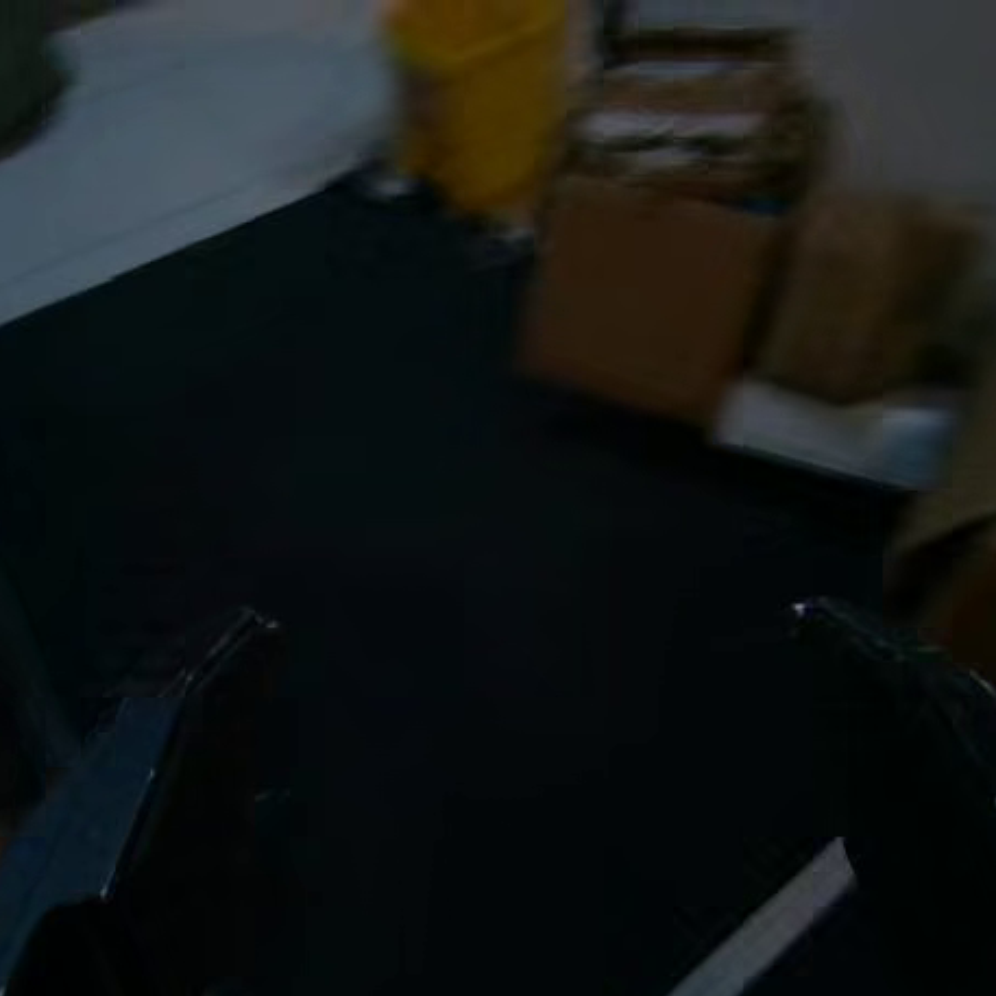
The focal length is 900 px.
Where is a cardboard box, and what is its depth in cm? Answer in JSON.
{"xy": [650, 277], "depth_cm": 98.5}
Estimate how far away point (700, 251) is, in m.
0.953
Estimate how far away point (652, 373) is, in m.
1.033
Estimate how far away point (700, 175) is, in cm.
93.4
